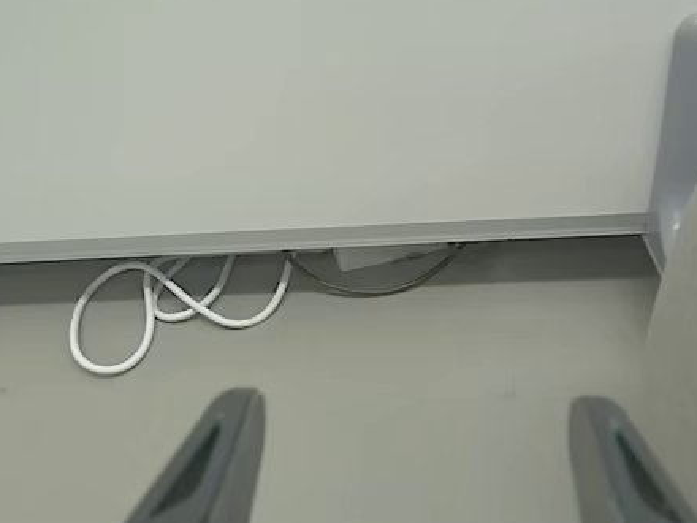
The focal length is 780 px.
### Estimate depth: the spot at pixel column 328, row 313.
About 28.5 in

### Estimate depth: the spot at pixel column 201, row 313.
About 28.8 in

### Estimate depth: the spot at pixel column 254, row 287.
About 29.9 in

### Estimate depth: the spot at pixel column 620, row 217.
About 26.0 in

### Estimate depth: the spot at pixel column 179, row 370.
About 26.7 in

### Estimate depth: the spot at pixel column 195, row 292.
About 29.9 in

